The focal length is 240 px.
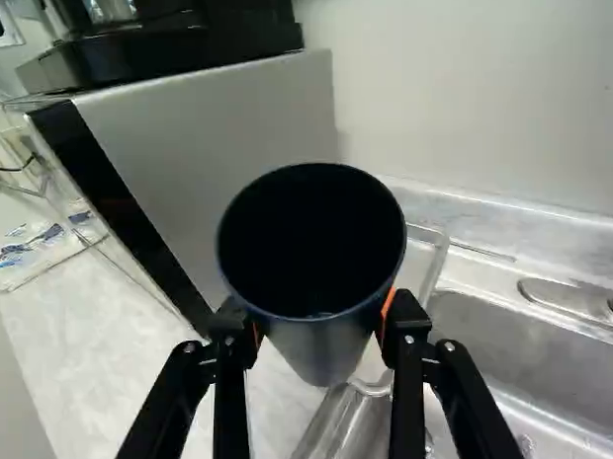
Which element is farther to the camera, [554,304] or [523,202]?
[523,202]

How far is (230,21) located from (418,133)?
0.33 metres

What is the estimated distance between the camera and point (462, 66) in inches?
13.53

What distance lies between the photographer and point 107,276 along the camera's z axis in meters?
0.51

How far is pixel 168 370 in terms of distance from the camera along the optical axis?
110 millimetres

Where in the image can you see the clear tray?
(439, 263)

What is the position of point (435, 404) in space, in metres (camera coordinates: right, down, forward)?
(0.240, 0.327, 0.414)

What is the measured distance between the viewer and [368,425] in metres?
0.26

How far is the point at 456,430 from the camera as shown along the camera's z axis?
0.09 m

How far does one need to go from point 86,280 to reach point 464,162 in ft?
2.57

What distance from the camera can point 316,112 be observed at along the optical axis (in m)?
0.39

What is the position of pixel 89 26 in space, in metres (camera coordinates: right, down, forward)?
(-0.293, -0.275, 0.327)

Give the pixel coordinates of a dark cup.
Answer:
(323, 355)

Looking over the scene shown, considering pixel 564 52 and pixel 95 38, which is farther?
pixel 564 52

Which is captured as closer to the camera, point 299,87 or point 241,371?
point 241,371

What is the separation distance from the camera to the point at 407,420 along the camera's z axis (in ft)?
0.27

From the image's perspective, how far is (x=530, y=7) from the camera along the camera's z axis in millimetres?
273

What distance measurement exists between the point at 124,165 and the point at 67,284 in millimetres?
498

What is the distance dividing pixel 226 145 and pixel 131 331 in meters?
0.36
